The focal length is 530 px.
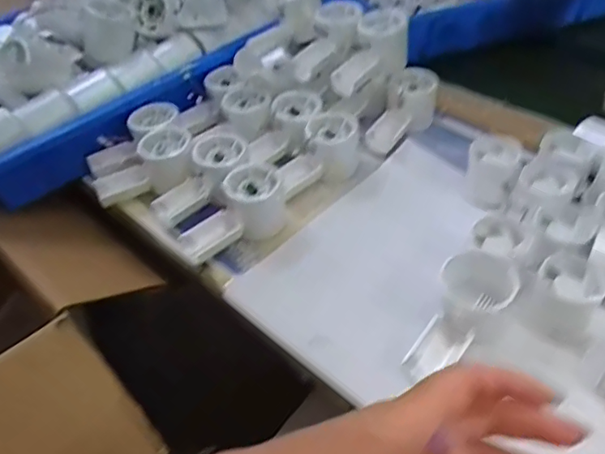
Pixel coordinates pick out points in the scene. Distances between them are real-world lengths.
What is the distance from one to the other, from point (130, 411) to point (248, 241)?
23.7 cm

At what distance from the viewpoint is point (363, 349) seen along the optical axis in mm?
570

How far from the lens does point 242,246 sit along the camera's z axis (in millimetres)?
537

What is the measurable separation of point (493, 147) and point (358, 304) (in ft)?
0.705

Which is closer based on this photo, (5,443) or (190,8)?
(5,443)

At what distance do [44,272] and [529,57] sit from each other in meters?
0.821

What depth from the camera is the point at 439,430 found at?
9.99 inches

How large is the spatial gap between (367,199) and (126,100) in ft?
1.003

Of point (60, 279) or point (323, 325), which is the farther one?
point (60, 279)

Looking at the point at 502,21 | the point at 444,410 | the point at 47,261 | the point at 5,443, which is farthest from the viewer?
the point at 502,21

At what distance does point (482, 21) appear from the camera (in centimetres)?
80.0

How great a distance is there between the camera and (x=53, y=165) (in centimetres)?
58.2

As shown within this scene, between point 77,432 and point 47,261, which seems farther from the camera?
point 47,261

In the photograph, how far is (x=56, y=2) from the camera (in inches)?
28.37

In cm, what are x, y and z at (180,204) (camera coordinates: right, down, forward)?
(-12.8, -2.3, 55.5)

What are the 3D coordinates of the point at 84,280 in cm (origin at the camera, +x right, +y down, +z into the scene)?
(-31.2, 7.6, 75.9)

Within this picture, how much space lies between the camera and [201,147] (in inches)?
22.28

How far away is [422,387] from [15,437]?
436 millimetres

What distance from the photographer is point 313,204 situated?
0.579 m

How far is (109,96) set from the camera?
61.5 cm

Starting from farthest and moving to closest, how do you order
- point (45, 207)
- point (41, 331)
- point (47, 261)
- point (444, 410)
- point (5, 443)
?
point (47, 261) > point (45, 207) > point (5, 443) > point (41, 331) > point (444, 410)

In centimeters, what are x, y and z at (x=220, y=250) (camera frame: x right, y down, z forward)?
(-8.1, 2.3, 52.3)

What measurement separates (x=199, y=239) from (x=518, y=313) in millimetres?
300
